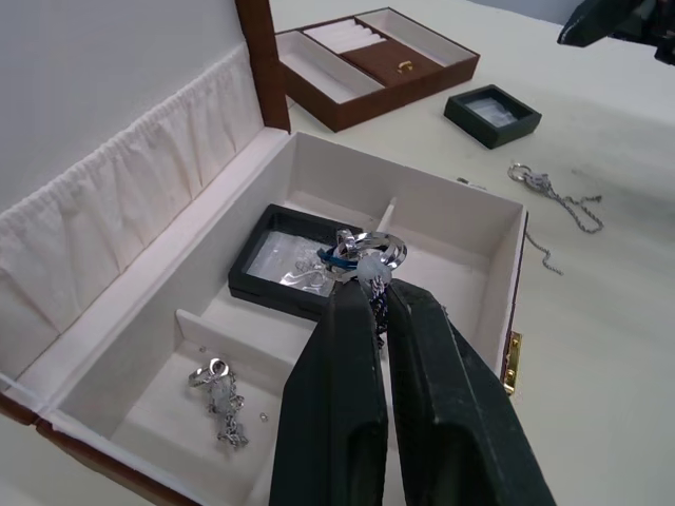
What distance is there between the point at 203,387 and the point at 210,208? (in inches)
Around 3.8 in
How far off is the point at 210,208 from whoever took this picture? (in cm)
Around 23.6 cm
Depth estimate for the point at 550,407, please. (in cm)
Around 23.8 cm
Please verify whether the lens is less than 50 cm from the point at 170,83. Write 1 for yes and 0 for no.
1
